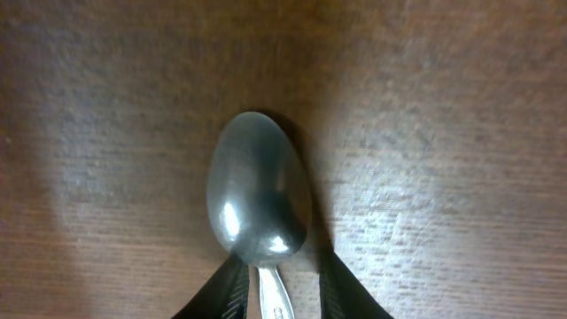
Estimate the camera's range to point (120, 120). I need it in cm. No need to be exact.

Roughly 7 cm

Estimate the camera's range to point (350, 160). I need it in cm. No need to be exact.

Roughly 8 cm

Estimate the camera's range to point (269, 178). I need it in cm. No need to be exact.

Roughly 7 cm

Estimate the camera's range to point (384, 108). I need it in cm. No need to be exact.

Roughly 7 cm

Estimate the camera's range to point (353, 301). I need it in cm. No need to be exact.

Roughly 6 cm

